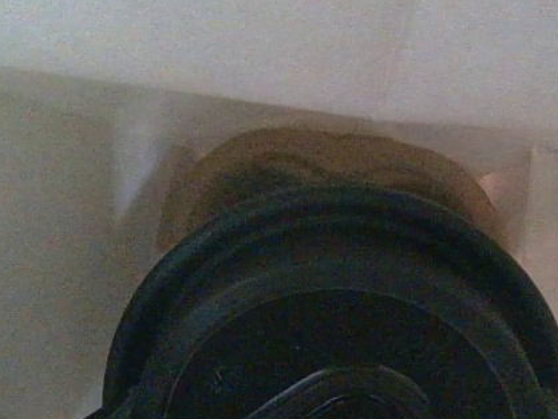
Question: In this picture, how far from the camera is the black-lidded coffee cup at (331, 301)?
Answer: ~3.1 inches.

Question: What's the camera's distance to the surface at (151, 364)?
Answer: ~3.3 inches.

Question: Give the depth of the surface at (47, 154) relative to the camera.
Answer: ~6.0 inches.

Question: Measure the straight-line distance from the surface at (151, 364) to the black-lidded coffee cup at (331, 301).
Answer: ~1.2 inches.

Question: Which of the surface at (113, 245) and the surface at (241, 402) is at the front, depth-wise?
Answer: The surface at (241, 402).

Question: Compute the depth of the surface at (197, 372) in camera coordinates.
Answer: ~3.2 inches.

